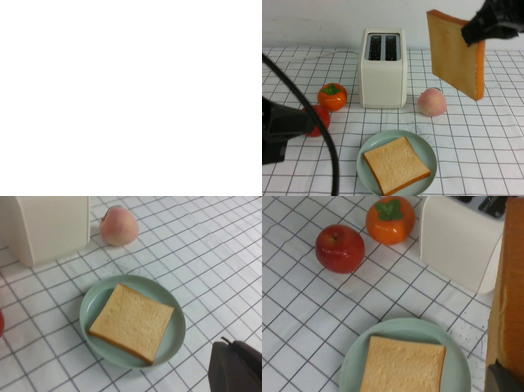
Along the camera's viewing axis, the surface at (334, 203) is 0.663m out.
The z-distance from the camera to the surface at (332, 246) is 0.516m.
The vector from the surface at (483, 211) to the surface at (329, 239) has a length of 0.248m.
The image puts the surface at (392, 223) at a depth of 0.538m.
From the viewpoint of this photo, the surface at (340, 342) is 0.520m away.
